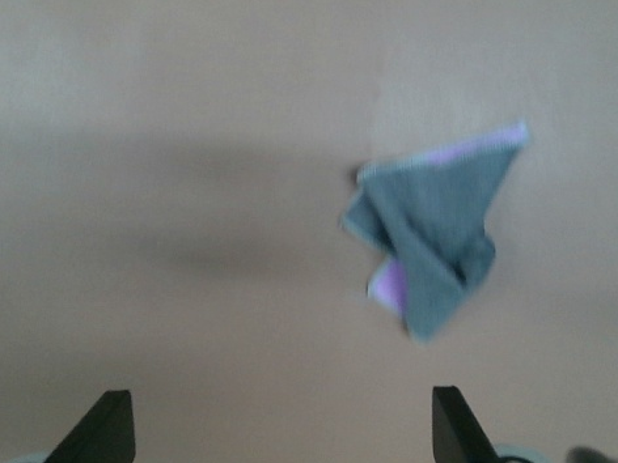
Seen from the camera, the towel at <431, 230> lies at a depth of 416 millimeters.
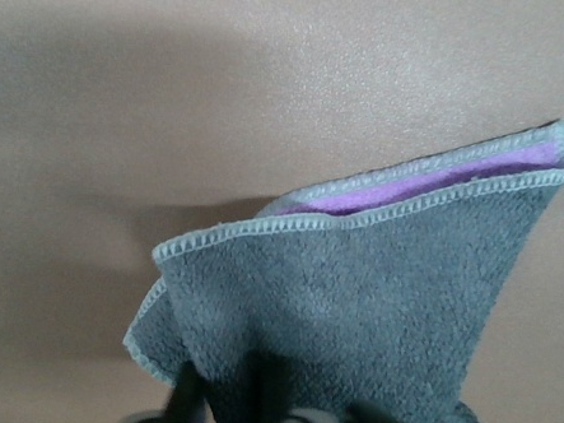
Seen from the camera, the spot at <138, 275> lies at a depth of 176 millimeters.
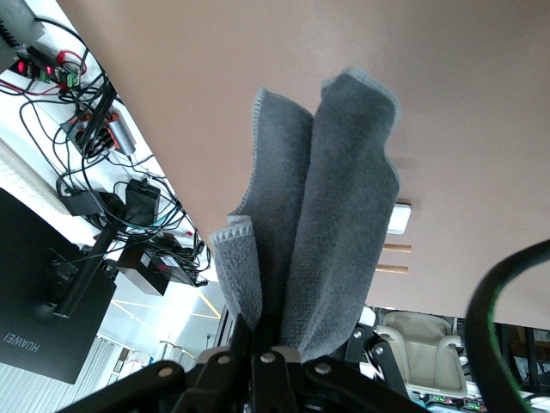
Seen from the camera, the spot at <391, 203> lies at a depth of 183 millimeters.
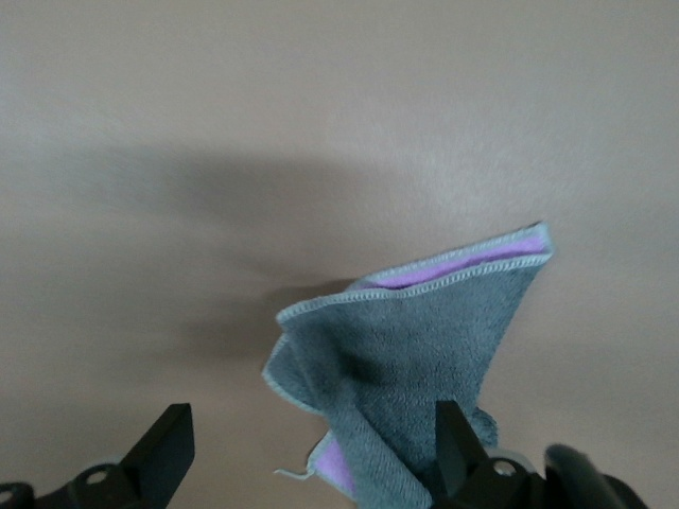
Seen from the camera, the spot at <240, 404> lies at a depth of 241 millimeters.
